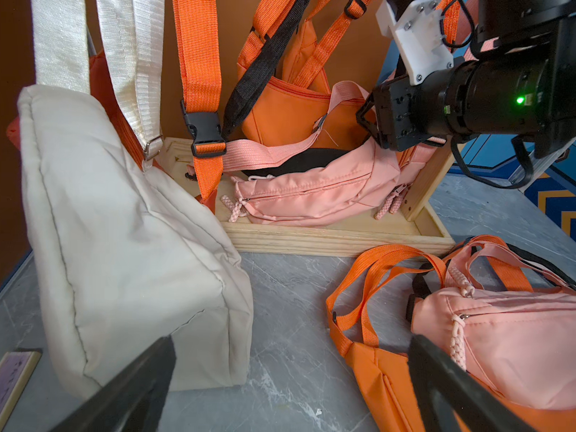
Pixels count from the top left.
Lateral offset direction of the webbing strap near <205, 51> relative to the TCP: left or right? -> Going by the photo, left.
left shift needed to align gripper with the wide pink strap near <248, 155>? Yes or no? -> Yes.
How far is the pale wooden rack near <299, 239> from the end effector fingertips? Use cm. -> About 30.8 centimeters straight-line.
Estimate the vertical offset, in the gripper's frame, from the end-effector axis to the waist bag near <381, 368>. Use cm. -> The up/down move of the end effector in its own frame that lines it up with the waist bag near <381, 368> is 18.4 centimeters down.
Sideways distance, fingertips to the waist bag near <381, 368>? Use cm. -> 10.0 centimeters right, more or less.
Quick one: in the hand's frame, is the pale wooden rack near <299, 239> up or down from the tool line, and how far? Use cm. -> The gripper should go 13.2 centimeters down.
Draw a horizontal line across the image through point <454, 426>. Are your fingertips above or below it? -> The fingertips appear above point <454, 426> in the image.
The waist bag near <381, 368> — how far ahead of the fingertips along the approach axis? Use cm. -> Around 10.8 centimeters forward.
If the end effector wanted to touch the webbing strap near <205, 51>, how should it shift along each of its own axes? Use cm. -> You'd move 9.3 centimeters left, 11.4 centimeters up and 24.1 centimeters forward.
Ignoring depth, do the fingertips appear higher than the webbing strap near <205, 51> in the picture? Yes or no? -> No.
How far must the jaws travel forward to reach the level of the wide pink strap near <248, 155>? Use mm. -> That'd be 298 millimeters.
